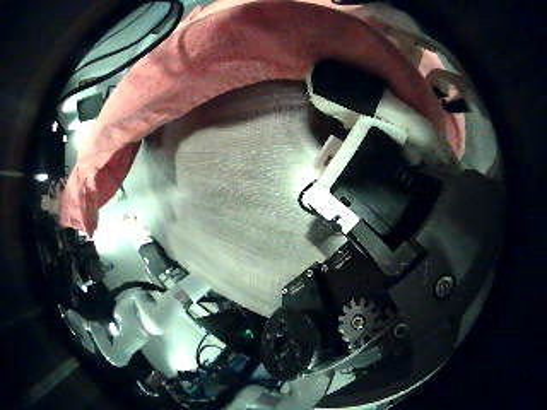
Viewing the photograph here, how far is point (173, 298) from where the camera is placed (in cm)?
29.7

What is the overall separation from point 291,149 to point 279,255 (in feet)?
0.376

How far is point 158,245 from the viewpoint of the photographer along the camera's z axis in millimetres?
1188

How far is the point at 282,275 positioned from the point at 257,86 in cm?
21.7

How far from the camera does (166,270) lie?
1.236 meters

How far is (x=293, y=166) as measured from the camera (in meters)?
0.109

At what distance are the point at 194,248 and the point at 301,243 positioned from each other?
0.769 ft

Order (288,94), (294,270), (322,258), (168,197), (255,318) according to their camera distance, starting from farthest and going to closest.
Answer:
(255,318) > (168,197) > (294,270) > (322,258) > (288,94)

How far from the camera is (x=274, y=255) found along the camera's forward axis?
0.147 meters

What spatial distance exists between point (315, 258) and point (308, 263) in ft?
0.037

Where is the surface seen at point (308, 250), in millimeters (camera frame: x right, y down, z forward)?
(41, 50, 125)

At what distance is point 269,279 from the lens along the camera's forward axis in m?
0.165

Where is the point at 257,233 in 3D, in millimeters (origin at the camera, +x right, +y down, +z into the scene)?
(-14, 37, 148)

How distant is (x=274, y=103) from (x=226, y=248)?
196 millimetres

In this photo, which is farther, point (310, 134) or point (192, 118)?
point (192, 118)

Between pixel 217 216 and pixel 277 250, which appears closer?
pixel 277 250

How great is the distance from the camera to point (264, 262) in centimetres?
15.8

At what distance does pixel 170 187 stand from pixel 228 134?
0.187m

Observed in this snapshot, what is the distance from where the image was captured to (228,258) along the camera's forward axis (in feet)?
0.634

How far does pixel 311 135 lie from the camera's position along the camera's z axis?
95 mm

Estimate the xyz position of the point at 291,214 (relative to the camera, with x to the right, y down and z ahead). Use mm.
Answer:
(22, 12, 122)

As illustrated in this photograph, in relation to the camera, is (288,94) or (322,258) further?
(322,258)

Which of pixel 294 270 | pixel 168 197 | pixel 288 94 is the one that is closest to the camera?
pixel 288 94
